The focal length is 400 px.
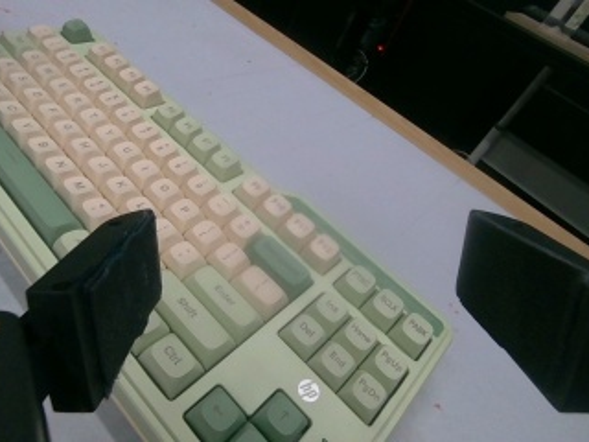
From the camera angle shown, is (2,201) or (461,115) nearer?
(2,201)

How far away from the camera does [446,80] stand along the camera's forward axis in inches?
65.95

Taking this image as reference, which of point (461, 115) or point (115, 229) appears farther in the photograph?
point (461, 115)

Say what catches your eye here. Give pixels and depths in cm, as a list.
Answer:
- keyboard (72,118): 24.9 cm

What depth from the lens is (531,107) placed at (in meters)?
1.46

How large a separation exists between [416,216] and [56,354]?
1.070 ft

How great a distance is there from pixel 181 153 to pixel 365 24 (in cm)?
183.6

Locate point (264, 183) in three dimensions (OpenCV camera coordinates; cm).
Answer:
(-1.9, -2.3, 24.7)

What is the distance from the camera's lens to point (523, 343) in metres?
0.08

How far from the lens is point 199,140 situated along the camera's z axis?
0.843 ft

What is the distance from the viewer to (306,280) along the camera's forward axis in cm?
21.1

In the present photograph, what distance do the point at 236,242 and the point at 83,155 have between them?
102 millimetres

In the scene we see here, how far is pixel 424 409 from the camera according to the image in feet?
0.73

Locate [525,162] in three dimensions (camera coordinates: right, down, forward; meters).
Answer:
(0.871, -0.220, 1.544)

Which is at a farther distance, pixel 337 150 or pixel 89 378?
pixel 337 150

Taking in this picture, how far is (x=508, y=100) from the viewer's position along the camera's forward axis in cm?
150.5

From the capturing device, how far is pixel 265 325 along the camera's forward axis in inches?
7.64
